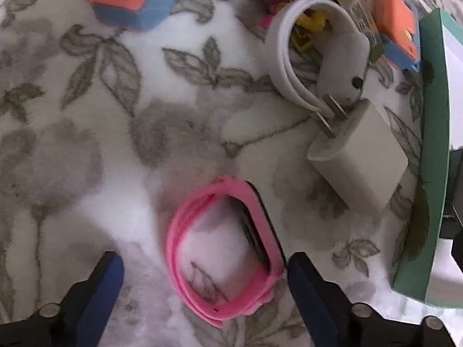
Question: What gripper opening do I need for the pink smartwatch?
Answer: 4.9 centimetres.

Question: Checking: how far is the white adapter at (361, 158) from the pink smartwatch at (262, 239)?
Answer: 5.7 centimetres.

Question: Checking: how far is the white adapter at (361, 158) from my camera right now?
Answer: 10.6 centimetres.

